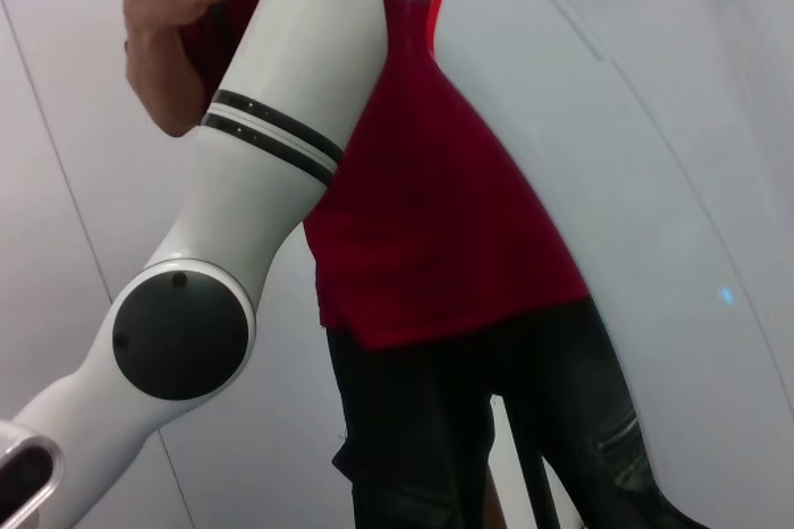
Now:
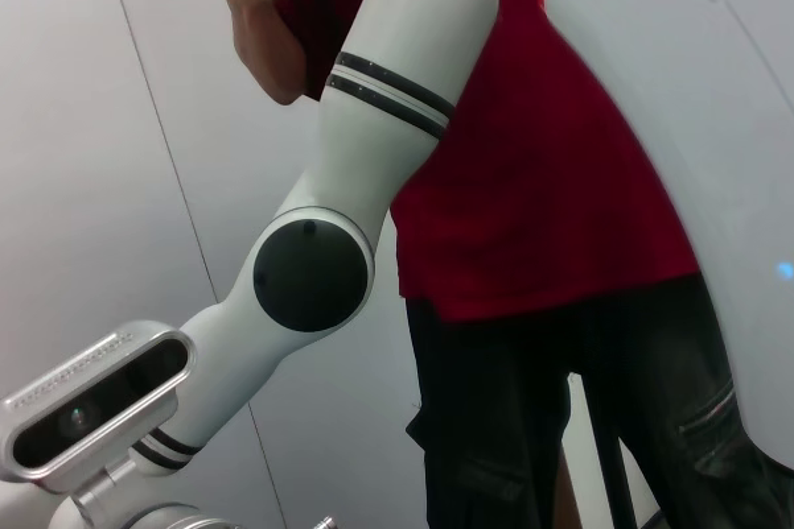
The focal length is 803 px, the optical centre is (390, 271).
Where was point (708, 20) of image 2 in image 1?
[593, 72]
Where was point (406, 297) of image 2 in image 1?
[327, 327]
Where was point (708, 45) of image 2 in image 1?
[594, 97]
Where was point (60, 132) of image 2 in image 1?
out of view
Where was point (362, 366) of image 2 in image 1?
[284, 397]
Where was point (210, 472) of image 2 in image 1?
[128, 521]
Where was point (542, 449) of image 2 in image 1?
[467, 472]
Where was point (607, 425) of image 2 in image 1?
[529, 445]
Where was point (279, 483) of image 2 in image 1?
[202, 525]
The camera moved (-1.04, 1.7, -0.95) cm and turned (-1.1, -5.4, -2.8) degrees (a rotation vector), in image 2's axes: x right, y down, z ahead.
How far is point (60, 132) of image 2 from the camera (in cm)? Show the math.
Same point in image 1: out of view, so can't triangulate
Depth by eye ≈ 105.7 cm
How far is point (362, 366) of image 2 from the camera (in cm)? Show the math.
Same point in image 1: (284, 397)
Lens distortion: small
Without the rotation = (284, 397) rotated by (1.1, 5.4, 2.8) degrees = (355, 377)
Disparity in y = 377 - 366 = 11 px
Pixels from centre = 377 - 271 = 106 px
Depth = (focal length · move down - pixels from centre · move ahead) / disparity = (803 · 1.7 - 106 · (-0.95)) / 11 = (1365.1 - (-100.7)) / 11 = 1465.8 / 11 = 133.3 cm
